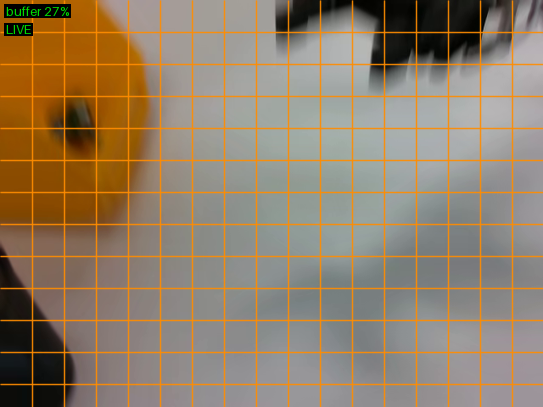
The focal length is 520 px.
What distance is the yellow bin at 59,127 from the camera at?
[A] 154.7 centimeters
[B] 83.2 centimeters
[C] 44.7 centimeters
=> [C]
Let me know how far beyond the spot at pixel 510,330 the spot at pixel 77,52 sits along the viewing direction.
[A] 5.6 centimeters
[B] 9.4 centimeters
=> [B]
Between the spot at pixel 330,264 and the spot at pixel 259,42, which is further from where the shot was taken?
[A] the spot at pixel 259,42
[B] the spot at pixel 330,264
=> [A]
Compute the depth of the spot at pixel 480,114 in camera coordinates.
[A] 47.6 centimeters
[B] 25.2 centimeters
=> [A]
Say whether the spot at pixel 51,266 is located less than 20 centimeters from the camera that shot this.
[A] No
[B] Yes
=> [A]
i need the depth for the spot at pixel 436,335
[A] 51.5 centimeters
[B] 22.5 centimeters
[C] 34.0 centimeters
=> [C]
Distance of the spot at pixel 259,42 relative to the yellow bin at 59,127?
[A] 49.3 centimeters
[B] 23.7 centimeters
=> [B]
